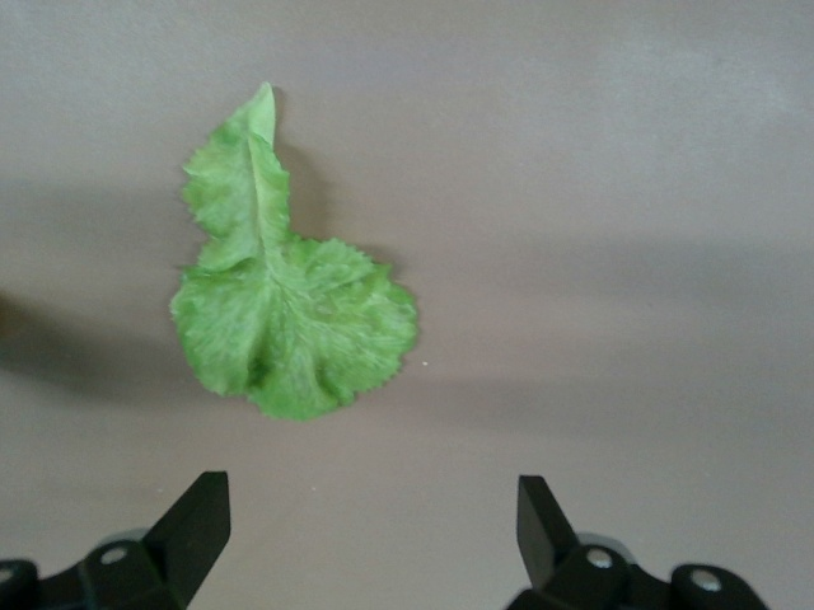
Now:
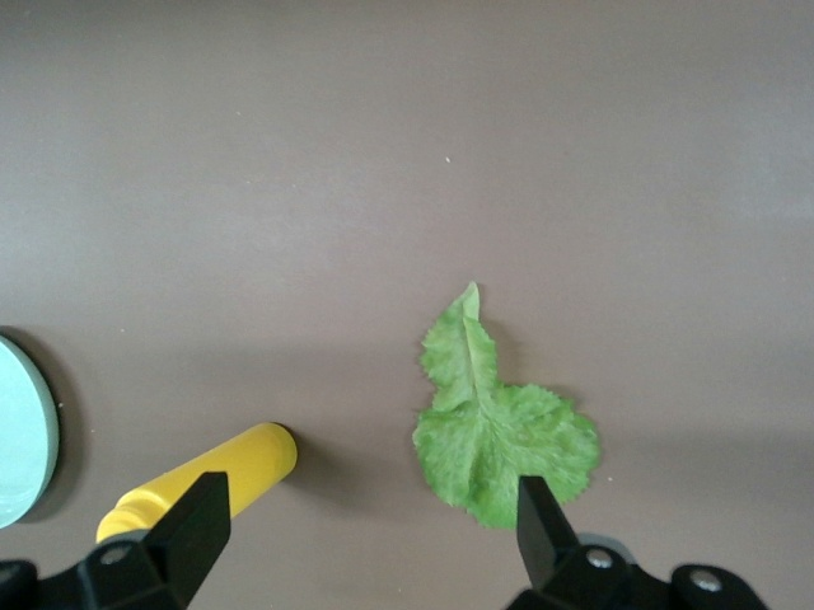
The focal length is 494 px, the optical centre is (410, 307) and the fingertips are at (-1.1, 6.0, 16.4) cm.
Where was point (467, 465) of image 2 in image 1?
[245, 344]
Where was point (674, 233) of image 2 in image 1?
[546, 54]
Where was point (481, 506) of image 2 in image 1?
[265, 393]
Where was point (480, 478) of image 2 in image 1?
[265, 359]
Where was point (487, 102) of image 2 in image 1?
out of view
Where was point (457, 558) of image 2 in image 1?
[234, 453]
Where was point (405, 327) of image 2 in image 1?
[164, 144]
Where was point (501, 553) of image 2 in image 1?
[291, 448]
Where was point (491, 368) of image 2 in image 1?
[282, 213]
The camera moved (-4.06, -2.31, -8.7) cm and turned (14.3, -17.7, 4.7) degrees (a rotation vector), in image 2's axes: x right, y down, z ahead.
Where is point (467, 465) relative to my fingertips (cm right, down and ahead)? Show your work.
Match in image 1: (245, 344)
Lens distortion: small
With the camera's turn undone = (245, 344) rotated by (-14.3, 17.7, -4.7) degrees = (408, 476)
Parallax in x = 408 - 467 = -59 px
Pixels from centre = 408 - 410 = -2 px
Depth = (focal length * move right - pixels from centre * move ahead) / parallax = (494 * (-4.06) - (-2) * (-8.7)) / (-59) = (-2005.64 - 17.4) / (-59) = -2023.04 / (-59) = 34.3 cm
Right of the camera = (x - centre x) * depth / focal length = (467 - 410) * 34.3 / 494 = 4.0 cm
Down from the camera = (y - centre y) * depth / focal length = (465 - 307) * 34.3 / 494 = 11.0 cm
From the fingertips = (right, down, depth) - fingertips = (4.0, 11.0, 34.3) - (-1.1, 6.0, 16.4) = (5.1, 5.0, 17.9) cm
Would closing now pinch that exact spot? no
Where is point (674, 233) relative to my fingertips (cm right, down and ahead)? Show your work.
Match in image 1: (546, 54)
Lens distortion: small
With the camera's turn undone = (546, 54) rotated by (-14.3, 17.7, -4.7) degrees = (690, 156)
Parallax in y = 156 - 233 = -77 px
Pixels from centre = 156 - 307 = -151 px
Depth = (focal length * move down - pixels from centre * move ahead) / parallax = (494 * (-2.31) - (-151) * (-8.7)) / (-77) = (-1141.14 - 1313.7) / (-77) = -2454.84 / (-77) = 31.9 cm
Right of the camera ≈ 17.3 cm
Down from the camera ≈ -4.8 cm
From the fingertips = (right, down, depth) - fingertips = (17.3, -4.8, 31.9) - (-1.1, 6.0, 16.4) = (18.4, -10.8, 15.5) cm
Would closing now pinch that exact spot? no
